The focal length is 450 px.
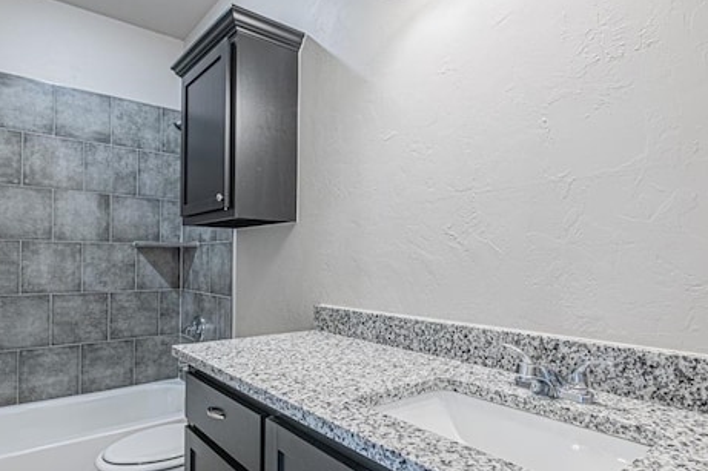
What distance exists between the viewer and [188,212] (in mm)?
2049

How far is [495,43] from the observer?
126 cm

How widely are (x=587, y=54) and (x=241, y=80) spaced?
1.19m

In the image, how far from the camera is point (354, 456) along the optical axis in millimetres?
744

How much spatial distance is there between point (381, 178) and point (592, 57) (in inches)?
26.4

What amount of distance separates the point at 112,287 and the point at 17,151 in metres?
0.94

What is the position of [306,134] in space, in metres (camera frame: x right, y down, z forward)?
(-0.20, -0.41, 1.88)

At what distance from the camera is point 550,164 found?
1.14 m

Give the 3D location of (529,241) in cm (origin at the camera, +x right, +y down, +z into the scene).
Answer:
(43, 2, 117)

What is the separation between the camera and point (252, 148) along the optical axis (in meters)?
1.80

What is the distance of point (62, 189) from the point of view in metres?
2.56

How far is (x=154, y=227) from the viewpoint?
2.93 metres

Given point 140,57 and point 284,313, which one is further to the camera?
point 140,57

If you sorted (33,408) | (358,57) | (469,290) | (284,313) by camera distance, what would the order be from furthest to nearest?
(33,408)
(284,313)
(358,57)
(469,290)

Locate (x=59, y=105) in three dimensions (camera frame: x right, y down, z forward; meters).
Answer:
(-1.73, -0.76, 2.56)

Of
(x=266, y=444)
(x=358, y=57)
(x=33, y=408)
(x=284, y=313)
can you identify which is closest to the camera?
(x=266, y=444)

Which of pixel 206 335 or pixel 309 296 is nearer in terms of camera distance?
pixel 309 296

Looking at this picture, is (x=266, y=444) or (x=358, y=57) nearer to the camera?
(x=266, y=444)

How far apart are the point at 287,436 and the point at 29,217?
2.39m

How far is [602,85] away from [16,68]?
2.85m

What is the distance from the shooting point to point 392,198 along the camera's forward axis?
151 centimetres

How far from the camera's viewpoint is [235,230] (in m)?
2.41

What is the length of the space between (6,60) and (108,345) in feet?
5.67
